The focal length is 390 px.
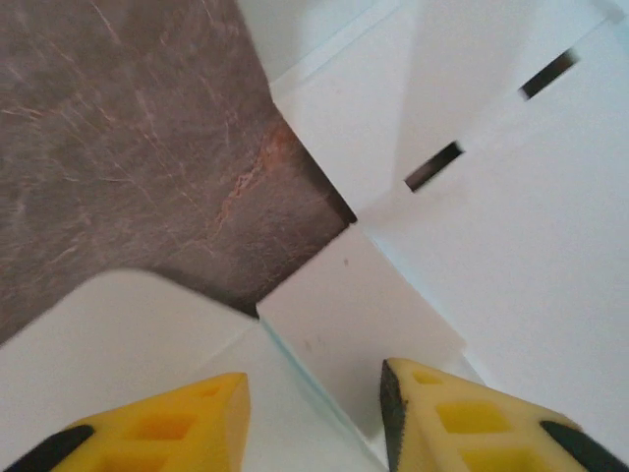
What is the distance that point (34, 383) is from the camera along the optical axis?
115mm

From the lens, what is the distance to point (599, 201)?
126 millimetres

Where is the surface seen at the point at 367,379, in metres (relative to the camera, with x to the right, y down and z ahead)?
(0.016, 0.040, 0.108)

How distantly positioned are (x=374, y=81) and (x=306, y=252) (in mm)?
59

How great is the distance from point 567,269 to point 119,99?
15.4 cm

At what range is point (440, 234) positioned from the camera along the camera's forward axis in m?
0.125

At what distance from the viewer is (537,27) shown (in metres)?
0.122

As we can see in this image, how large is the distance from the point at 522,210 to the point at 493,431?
0.270 ft

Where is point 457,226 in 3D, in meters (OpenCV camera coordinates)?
(0.048, -0.003, 0.125)

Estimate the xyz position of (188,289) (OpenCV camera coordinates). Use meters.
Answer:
(-0.038, 0.016, 0.120)

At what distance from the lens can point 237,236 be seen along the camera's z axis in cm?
12.1

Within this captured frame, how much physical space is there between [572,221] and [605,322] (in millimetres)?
35

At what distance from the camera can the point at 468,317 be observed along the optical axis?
12.5 cm

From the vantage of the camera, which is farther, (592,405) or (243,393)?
(592,405)

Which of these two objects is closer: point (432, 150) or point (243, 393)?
point (243, 393)

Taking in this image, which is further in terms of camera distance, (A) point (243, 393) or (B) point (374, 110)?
(B) point (374, 110)

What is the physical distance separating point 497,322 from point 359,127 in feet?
0.254

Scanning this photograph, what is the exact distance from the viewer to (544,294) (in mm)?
126

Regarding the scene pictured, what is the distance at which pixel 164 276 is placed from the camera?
0.119 metres

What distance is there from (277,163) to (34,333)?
9.0 centimetres

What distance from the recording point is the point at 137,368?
114 mm
